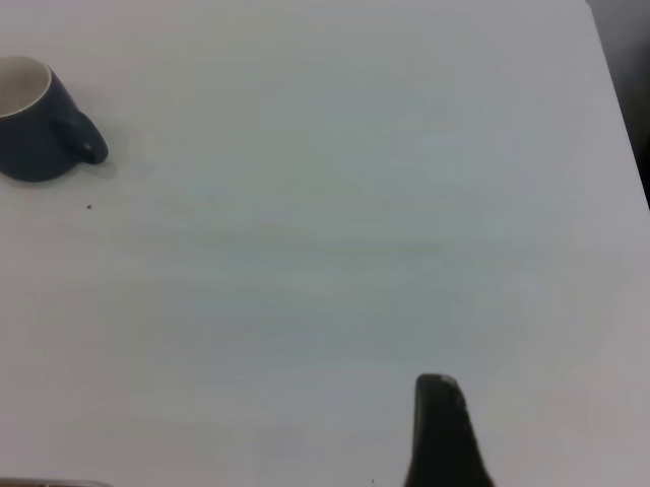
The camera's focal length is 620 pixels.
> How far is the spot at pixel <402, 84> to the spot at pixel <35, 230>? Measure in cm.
38.8cm
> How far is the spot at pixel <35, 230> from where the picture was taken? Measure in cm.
56.0cm
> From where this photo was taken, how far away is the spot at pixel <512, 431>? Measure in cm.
46.0cm
